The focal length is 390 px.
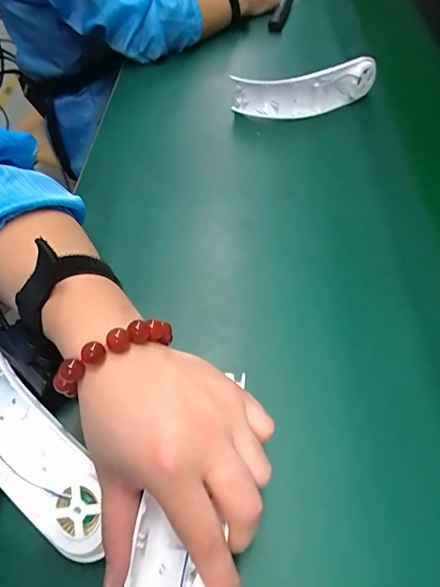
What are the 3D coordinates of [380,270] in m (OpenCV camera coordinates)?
(0.202, -0.029, 0.493)

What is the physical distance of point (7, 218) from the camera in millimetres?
274

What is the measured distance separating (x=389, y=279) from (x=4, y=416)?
0.432 metres

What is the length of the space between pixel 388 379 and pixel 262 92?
1.298ft

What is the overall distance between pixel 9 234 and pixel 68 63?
1.853 ft

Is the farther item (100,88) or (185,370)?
(100,88)

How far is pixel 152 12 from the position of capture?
53.4 centimetres

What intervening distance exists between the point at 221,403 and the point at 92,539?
4.32 inches

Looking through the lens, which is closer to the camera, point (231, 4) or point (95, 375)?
point (95, 375)

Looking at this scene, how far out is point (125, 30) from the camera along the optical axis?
53.8cm

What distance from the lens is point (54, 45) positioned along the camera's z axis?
0.664 metres

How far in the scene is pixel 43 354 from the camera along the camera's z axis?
271 millimetres

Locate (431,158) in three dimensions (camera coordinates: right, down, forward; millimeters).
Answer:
(250, -160, 461)

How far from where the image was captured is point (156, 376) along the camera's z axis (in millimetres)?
226

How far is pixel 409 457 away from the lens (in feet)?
1.435

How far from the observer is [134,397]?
0.701ft

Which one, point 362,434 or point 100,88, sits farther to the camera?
point 100,88

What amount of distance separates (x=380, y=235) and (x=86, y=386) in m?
0.413

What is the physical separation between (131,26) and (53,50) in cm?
22.1

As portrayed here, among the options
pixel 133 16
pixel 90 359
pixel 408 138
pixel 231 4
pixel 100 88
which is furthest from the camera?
pixel 100 88

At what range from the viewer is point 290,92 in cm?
48.3

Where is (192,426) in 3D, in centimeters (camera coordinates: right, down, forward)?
(-1.5, 7.1, 20.8)

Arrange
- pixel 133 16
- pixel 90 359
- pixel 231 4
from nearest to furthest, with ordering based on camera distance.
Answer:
1. pixel 90 359
2. pixel 133 16
3. pixel 231 4
